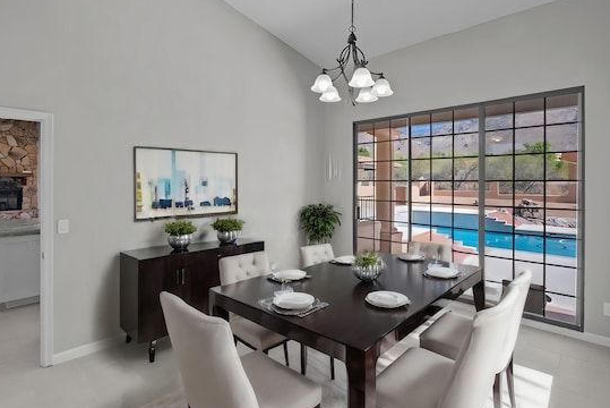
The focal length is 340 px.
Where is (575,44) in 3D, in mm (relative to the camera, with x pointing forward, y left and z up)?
(3462, -2644, 1553)

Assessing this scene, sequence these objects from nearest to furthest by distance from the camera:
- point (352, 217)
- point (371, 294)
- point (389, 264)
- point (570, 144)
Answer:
point (371, 294), point (389, 264), point (570, 144), point (352, 217)

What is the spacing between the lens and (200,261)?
3.41 metres

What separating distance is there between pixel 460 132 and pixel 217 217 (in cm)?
320

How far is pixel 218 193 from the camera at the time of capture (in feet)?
13.7

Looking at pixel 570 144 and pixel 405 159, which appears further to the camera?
pixel 405 159

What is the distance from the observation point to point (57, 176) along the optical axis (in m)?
2.92

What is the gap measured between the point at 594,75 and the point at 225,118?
3832 millimetres

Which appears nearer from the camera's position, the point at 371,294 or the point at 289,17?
the point at 371,294

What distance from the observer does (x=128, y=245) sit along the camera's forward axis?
3.39 m

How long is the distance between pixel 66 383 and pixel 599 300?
4786 mm

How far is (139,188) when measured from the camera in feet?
11.3

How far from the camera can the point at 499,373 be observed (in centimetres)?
203

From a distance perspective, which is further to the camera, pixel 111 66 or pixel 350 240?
pixel 350 240

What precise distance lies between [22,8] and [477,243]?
5.09m

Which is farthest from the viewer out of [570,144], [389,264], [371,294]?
[570,144]

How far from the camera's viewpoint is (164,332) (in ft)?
10.1

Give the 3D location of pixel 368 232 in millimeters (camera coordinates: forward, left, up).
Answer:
(5347, -977, -454)

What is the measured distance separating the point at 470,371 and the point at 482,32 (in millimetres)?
3961

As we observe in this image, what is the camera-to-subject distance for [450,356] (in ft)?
7.20

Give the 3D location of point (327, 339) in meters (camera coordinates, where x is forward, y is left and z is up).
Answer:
(1.58, -0.10, -0.63)

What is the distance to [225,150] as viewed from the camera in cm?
423

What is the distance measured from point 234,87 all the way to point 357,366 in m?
3.73
